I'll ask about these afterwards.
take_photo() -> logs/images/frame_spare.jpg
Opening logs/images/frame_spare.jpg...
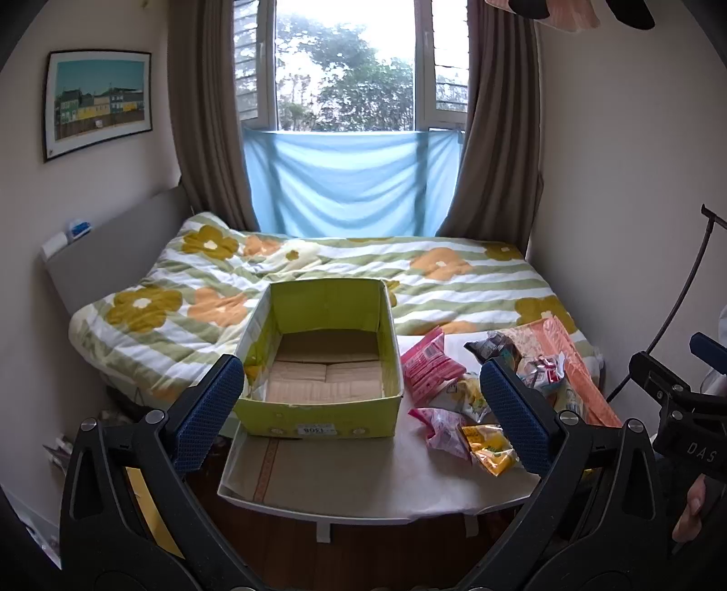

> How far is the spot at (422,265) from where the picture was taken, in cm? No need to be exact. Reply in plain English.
The camera is separated from the spot at (422,265) by 133 cm.
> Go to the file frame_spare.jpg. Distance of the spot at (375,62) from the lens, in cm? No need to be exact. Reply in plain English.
The distance from the camera to the spot at (375,62) is 132 cm.
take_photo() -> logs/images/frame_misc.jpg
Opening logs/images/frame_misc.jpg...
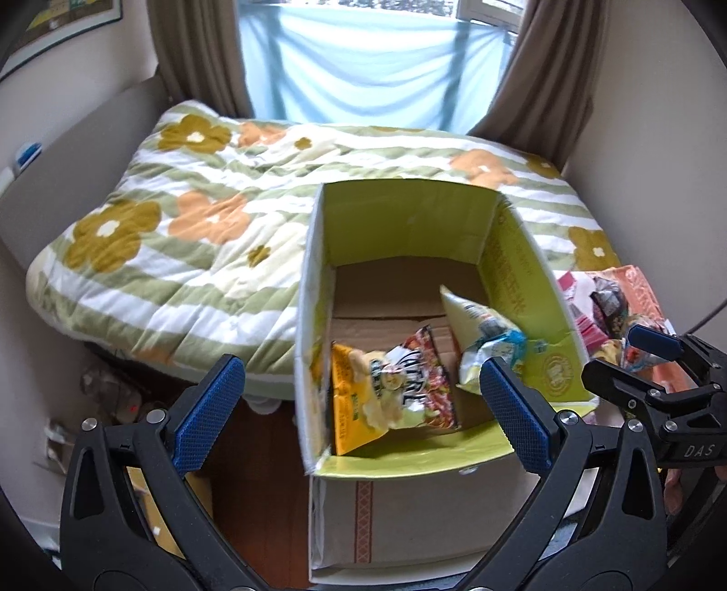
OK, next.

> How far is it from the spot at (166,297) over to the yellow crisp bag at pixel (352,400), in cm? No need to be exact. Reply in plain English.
Straight-line distance, the spot at (166,297) to the yellow crisp bag at pixel (352,400): 56 cm.
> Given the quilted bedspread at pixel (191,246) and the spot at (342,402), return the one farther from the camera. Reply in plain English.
When the quilted bedspread at pixel (191,246) and the spot at (342,402) are compared by camera distance, the farther is the quilted bedspread at pixel (191,246).
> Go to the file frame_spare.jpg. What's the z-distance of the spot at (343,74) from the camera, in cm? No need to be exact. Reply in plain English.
Looking through the camera, the spot at (343,74) is about 136 cm away.
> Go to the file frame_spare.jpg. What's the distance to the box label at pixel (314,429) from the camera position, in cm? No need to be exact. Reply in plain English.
Seen from the camera, the box label at pixel (314,429) lies at a depth of 38 cm.
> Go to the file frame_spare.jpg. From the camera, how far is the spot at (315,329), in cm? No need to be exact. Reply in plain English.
From the lens, the spot at (315,329) is about 66 cm away.
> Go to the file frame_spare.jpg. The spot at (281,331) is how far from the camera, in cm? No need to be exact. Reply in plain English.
Measured from the camera, the spot at (281,331) is 64 cm away.
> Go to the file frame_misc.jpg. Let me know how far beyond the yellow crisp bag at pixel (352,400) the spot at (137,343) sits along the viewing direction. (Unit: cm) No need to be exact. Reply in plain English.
The depth of the spot at (137,343) exceeds that of the yellow crisp bag at pixel (352,400) by 23 cm.
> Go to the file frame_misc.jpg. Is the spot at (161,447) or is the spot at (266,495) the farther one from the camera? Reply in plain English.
Comparing the spot at (161,447) with the spot at (266,495), the object at greater depth is the spot at (266,495).
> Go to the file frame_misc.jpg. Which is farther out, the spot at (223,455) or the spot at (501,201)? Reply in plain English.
Comparing the spot at (223,455) with the spot at (501,201), the object at greater depth is the spot at (223,455).
